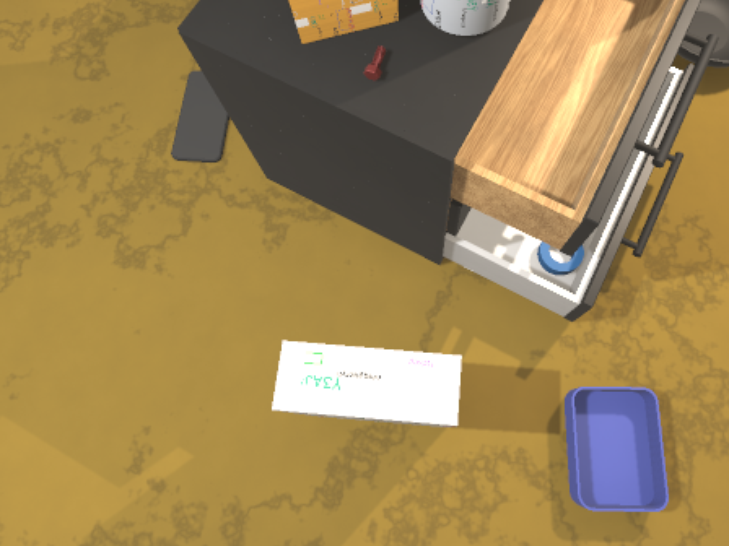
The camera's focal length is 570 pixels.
Determine whether the tray at x=615, y=449 is located at a distance greater than 40 inches from the camera.
no
Range to the box at x=368, y=384 (inches)? Just the number.
19.9
How far does the camera sit from the phone at x=200, y=122 (inches)? Just the number.
32.1
In this picture, how far from the camera is the spot at pixel x=109, y=267 (inches)? Just the number.
30.6
